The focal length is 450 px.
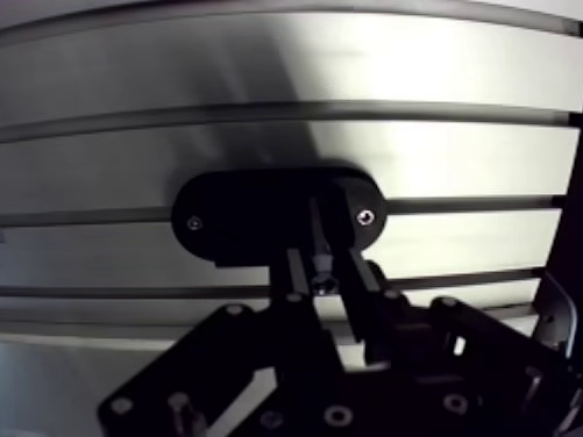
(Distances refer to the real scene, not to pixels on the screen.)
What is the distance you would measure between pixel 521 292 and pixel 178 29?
0.250 meters

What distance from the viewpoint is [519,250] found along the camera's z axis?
0.244 m

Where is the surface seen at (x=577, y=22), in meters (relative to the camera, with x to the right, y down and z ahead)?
(0.156, -0.103, 0.186)

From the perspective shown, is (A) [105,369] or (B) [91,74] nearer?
(B) [91,74]

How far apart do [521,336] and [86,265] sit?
0.700 feet

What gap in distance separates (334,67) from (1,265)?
0.216 meters

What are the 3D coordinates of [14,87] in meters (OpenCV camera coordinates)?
(-0.131, -0.064, 0.177)

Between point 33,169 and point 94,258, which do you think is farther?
point 94,258

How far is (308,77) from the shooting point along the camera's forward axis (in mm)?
189

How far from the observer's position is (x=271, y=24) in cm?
17.7

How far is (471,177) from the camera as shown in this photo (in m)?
0.219

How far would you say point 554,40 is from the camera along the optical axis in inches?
7.30

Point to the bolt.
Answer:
[321,279]

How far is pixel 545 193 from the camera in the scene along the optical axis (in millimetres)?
227

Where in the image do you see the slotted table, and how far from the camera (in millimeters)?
(218,71), 185 millimeters

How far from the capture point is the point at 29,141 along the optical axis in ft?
0.627

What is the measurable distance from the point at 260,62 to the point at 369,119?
0.186 feet

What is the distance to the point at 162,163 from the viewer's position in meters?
0.204

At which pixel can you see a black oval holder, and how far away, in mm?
[229, 221], 205 mm
